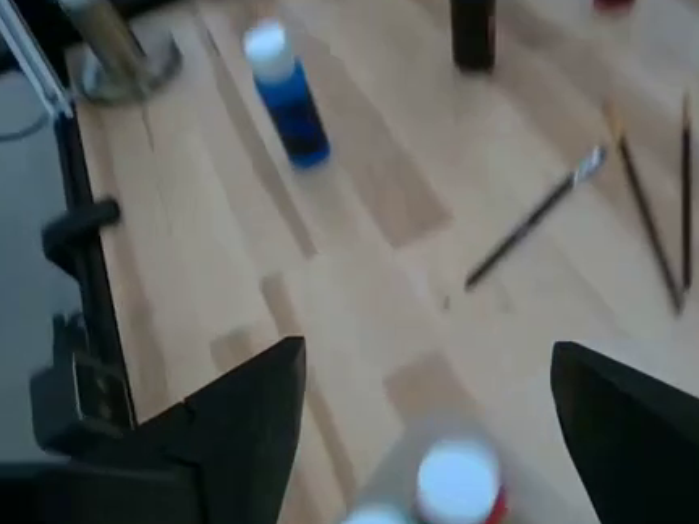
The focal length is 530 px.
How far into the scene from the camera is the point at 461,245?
0.337 m

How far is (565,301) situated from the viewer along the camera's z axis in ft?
0.988

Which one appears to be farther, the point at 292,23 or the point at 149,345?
the point at 292,23

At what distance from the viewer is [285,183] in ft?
1.310

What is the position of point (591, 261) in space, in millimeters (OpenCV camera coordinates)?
(147, -1, 311)

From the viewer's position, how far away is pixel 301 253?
14.26 inches

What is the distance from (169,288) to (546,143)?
28.2cm

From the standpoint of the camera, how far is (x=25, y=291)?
1.576 m

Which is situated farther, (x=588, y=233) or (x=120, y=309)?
(x=120, y=309)

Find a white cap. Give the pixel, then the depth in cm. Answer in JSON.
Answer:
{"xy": [458, 482], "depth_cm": 17.1}

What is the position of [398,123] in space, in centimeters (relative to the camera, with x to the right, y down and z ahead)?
(3.9, -10.6, 40.7)

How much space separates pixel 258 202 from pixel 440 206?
0.442ft

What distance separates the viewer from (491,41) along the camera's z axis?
39.5 cm

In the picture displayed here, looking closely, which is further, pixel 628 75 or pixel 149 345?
pixel 628 75

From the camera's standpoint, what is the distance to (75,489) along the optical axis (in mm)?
40

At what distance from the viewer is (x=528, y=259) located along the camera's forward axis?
1.055 feet

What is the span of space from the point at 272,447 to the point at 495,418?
0.219 m

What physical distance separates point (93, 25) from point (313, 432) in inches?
15.43
